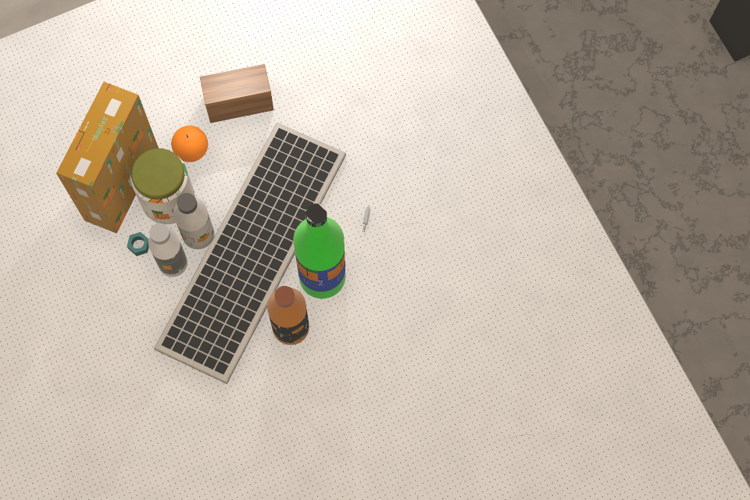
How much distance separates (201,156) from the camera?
2.18m

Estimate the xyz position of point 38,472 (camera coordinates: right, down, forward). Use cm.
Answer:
(-52.1, 34.5, 203.7)

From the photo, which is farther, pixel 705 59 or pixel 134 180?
pixel 705 59

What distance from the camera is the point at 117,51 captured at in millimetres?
2264

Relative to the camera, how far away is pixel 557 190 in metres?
2.19

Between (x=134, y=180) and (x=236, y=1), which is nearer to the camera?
(x=134, y=180)

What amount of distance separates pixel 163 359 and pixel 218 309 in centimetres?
11.7

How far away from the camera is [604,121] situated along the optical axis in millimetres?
2956

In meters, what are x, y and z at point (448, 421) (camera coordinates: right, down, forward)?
(0.115, 0.270, 2.068)

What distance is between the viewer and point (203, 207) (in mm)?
2054

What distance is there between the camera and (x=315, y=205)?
1859mm

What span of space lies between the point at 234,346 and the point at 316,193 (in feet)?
0.95

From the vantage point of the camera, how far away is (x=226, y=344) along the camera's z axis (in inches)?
82.25

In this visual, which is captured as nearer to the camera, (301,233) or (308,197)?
(301,233)

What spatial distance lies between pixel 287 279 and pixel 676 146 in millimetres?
1176

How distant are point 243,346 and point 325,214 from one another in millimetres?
340

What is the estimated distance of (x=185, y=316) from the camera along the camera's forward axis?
2.10m
